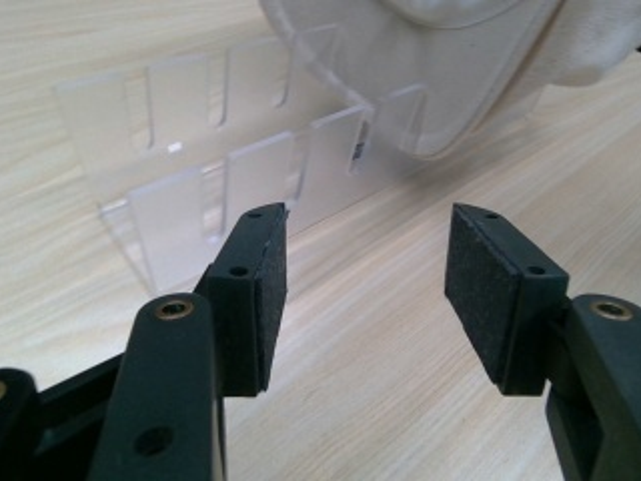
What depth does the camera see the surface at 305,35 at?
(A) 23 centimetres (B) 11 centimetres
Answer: (A)
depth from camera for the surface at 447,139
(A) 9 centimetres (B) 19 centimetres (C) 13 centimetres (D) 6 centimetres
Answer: (B)
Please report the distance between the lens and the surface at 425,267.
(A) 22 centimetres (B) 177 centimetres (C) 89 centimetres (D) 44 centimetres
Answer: (A)
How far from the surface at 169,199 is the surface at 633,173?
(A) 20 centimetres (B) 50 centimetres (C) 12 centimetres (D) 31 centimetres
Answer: (D)
